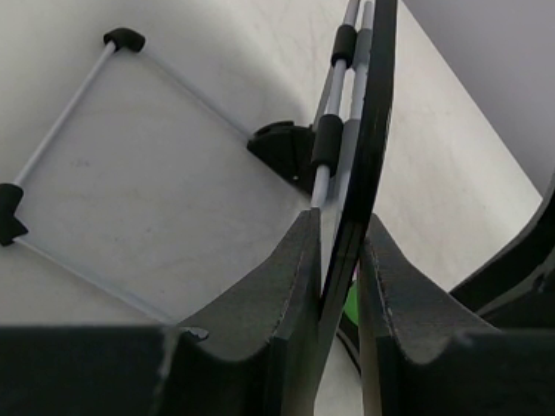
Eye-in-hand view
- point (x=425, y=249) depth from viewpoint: 0.510 m
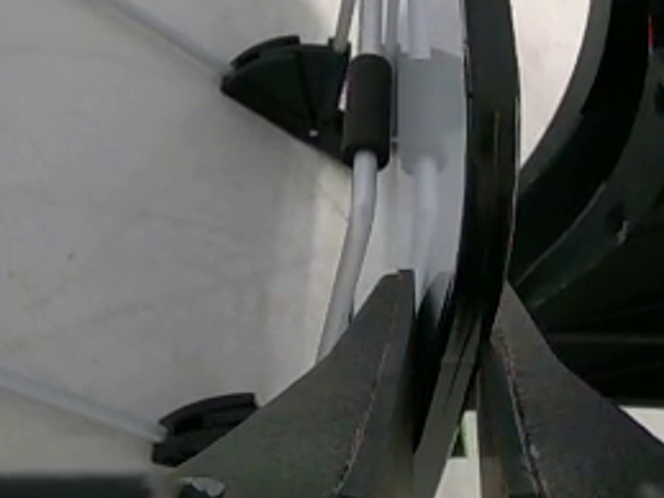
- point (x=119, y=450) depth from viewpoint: 0.285 m
